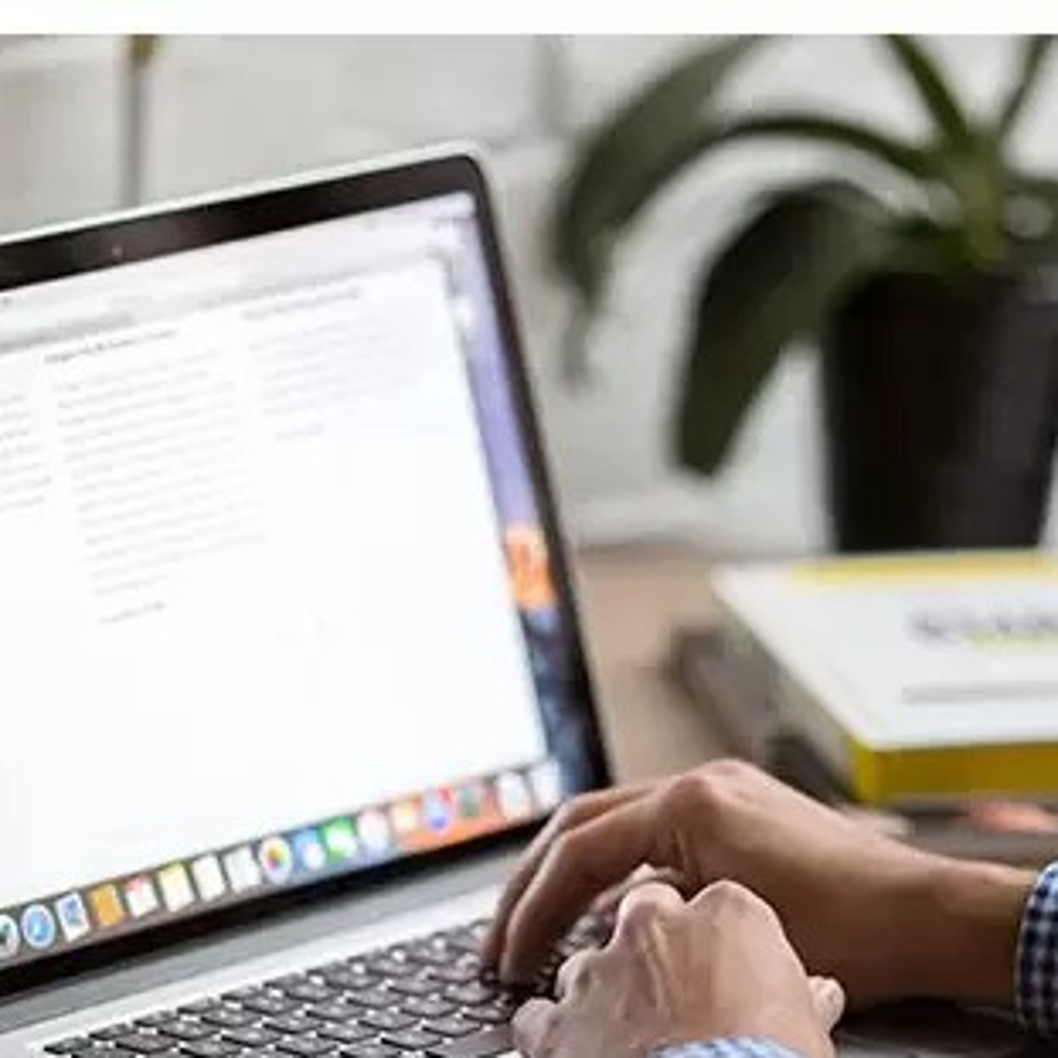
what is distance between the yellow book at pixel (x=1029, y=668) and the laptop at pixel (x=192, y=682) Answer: Best guess: 1.0 ft.
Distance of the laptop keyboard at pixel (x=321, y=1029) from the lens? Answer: Around 4.8 ft.
